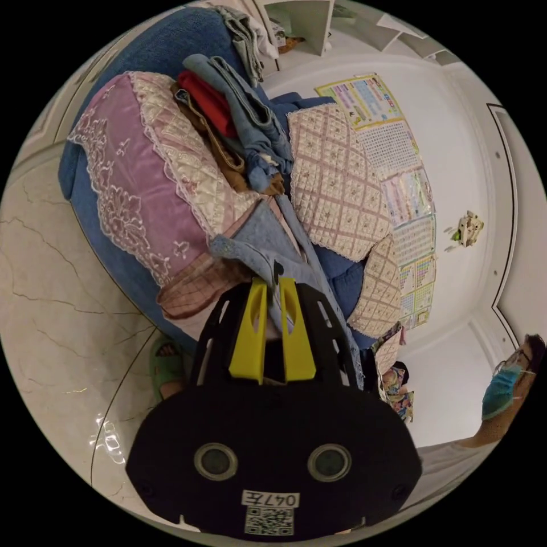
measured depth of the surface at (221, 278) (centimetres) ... 31.7
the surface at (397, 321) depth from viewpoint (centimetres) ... 208.3
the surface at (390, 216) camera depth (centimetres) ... 119.4
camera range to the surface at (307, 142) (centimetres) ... 80.5
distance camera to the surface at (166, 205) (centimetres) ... 24.9
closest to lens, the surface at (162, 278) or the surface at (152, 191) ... surface at (152, 191)
